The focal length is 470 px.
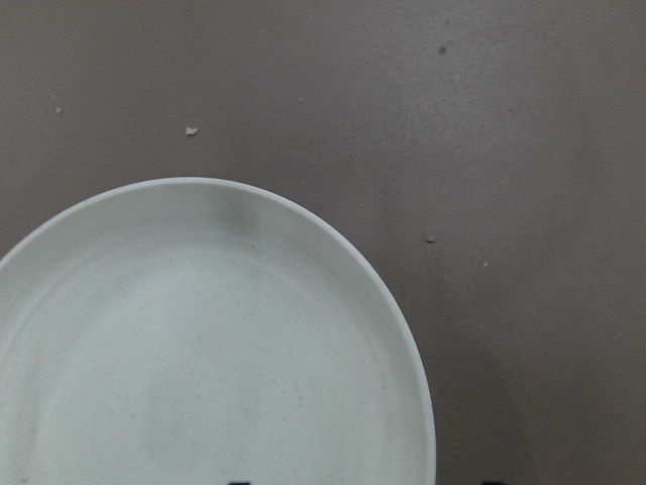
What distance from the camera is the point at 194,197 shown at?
197 mm

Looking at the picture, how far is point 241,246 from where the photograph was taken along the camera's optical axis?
20.1cm

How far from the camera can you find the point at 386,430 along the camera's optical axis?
17.3cm

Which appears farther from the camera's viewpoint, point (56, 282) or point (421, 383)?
point (56, 282)

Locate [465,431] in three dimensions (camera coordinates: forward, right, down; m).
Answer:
(0.179, 0.054, 0.073)

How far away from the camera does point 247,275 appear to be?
20.2 cm

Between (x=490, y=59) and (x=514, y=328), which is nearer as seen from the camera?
(x=514, y=328)

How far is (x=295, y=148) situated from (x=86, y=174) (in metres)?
0.106

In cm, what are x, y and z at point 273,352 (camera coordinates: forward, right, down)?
(19.4, -2.1, 4.6)

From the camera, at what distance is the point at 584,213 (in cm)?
19.4

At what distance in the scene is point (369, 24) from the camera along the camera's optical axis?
0.233m

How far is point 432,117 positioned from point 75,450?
0.696 ft

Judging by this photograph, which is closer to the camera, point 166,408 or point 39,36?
point 166,408

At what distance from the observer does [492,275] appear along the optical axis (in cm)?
19.3

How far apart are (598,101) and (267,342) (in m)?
0.178

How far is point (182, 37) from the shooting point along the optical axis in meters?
0.247

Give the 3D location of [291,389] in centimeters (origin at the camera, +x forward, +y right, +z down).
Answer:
(18.9, -1.3, 6.0)

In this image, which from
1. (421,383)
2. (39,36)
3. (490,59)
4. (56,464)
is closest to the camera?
(421,383)

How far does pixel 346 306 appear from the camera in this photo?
7.31 inches

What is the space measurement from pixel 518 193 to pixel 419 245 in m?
0.048

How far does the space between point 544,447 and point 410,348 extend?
0.063 meters

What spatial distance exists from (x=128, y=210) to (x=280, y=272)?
69mm

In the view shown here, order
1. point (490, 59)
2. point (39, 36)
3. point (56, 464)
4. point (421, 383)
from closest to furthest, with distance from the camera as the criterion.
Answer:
point (421, 383) → point (56, 464) → point (490, 59) → point (39, 36)
